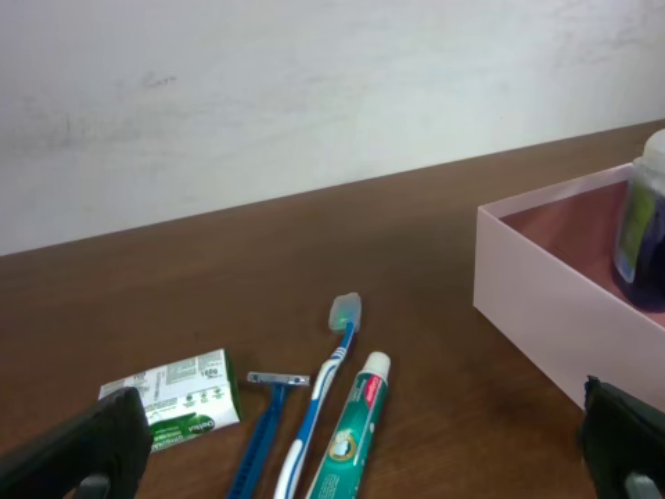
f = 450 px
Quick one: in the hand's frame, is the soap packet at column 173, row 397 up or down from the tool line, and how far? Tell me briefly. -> Shift 14.0 cm down.
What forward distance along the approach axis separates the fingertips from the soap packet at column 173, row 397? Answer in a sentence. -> Depth-wise, along the approach, the soap packet at column 173, row 397 lies in front of the fingers by 14.7 cm.
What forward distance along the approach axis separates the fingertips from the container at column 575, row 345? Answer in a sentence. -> Depth-wise, along the approach, the container at column 575, row 345 lies in front of the fingers by 14.8 cm.
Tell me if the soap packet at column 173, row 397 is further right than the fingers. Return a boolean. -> false
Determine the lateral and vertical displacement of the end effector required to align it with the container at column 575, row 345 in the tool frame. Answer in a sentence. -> The gripper should go 12.7 cm to the right and 9.9 cm down.
